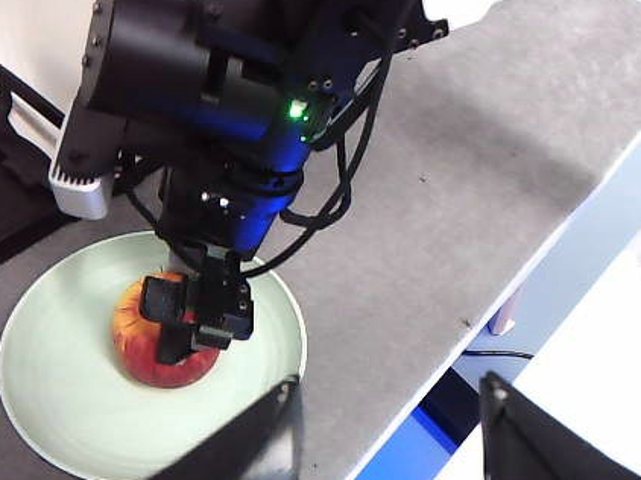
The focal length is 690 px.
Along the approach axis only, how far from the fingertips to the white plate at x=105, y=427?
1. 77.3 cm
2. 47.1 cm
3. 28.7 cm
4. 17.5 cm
3
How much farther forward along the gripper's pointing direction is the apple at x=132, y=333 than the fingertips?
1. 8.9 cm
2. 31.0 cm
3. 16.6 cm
2
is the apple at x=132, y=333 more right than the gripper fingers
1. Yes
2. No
2
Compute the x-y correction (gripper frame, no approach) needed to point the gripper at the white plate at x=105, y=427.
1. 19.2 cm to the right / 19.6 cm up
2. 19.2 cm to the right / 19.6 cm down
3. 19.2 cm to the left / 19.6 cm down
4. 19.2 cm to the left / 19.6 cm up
3
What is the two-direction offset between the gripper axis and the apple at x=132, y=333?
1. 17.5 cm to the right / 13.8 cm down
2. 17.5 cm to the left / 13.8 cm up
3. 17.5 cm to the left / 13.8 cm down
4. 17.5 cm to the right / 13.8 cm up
3
